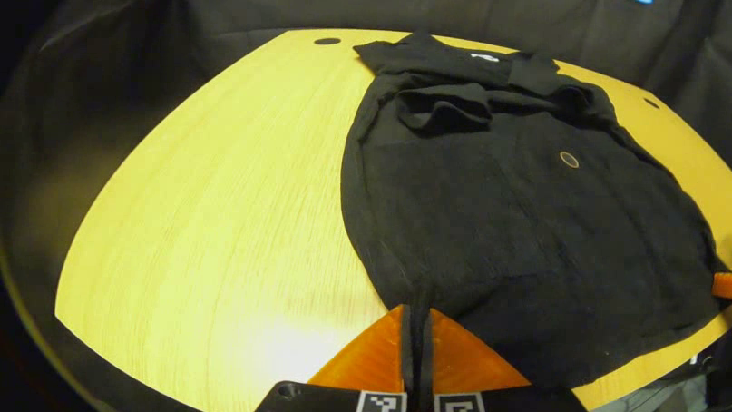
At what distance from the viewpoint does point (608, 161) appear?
0.731 ft

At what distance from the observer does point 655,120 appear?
0.360m

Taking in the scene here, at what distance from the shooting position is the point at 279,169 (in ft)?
0.724

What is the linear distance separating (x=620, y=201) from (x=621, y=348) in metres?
0.156

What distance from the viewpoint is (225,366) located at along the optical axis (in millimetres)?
118

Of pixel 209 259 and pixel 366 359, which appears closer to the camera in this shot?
pixel 366 359

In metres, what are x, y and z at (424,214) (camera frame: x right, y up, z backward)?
(0.038, -0.007, -0.186)

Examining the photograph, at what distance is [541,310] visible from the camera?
132 millimetres

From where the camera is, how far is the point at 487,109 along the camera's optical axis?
24.6cm

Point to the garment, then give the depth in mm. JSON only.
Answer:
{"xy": [512, 218], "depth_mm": 181}

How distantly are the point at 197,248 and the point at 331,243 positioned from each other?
0.093m

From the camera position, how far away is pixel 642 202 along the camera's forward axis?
18.0 cm

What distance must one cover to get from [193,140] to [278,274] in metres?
0.200

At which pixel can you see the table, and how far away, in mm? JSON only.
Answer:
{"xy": [220, 209], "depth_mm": 191}

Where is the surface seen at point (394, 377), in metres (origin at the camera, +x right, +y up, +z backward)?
(0.006, -0.066, -0.082)

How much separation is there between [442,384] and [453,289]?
3.02 inches

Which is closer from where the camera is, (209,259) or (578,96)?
(209,259)

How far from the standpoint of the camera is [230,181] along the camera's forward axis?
0.693 ft

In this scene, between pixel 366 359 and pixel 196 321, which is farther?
pixel 196 321
